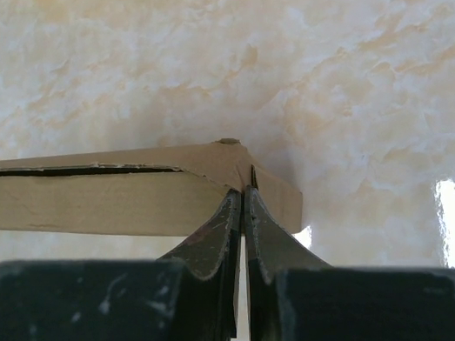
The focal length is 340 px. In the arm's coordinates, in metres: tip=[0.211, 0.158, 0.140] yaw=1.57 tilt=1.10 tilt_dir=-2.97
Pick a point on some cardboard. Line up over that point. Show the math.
Cardboard: pixel (151, 190)
Where the gripper would land: (286, 203)
Offset right in the image ~ -0.047 m
Offset up in the image ~ 0.003 m
Image right, in the arm's axes = (cos(yaw), sin(yaw)) = (cos(1.57), sin(1.57)) = (0.001, 1.000)
Image up, in the arm's axes = (-sin(yaw), cos(yaw)) = (-1.000, 0.001)
Move = offset right * image right + offset up * image up = -0.047 * (0.001, 1.000) + 0.003 * (-1.000, 0.001) = (-0.003, -0.047) m
Target = tip + move = (0.211, 0.158) + (-0.003, -0.047) = (0.208, 0.111) m
Length of the move = sqrt((-0.003)**2 + (-0.047)**2) = 0.047 m
Lined up to begin with (within 0.02 m)? 0.047 >= 0.02, so no
